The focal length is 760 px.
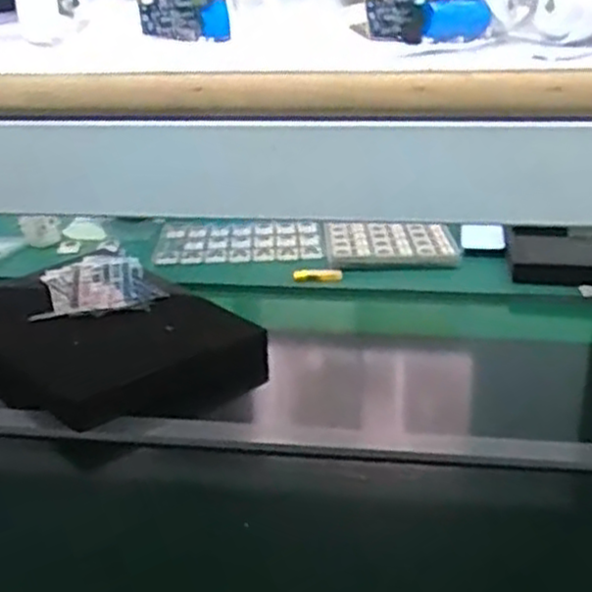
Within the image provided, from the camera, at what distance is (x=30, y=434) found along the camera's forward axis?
935mm

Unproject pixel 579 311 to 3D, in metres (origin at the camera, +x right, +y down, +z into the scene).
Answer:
(0.479, 0.025, 1.284)

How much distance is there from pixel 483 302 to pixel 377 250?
21.8 cm

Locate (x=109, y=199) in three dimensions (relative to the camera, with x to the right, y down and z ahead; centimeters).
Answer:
(-8.6, -4.4, 35.2)

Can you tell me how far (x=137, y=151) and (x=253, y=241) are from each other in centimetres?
119.3

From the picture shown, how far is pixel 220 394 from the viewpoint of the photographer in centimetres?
102.6

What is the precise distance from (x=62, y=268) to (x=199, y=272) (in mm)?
235

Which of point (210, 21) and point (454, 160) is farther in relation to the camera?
point (210, 21)

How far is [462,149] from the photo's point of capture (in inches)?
12.35

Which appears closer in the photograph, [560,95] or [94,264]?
[560,95]

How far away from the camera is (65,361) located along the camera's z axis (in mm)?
1050

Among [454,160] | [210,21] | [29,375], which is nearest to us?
[454,160]

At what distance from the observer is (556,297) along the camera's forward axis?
1.298m

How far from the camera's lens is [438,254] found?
1.400 m

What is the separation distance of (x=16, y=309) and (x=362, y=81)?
0.972 m

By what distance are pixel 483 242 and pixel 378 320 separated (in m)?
0.289

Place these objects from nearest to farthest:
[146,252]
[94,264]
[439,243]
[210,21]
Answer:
[210,21], [94,264], [439,243], [146,252]

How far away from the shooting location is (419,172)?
344mm

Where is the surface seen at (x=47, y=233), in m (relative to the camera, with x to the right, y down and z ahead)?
(-0.486, -0.122, 1.499)

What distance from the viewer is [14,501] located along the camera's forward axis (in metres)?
1.125

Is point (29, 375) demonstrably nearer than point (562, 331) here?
Yes

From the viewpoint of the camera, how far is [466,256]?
1.403 metres

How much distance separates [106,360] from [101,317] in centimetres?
9.5
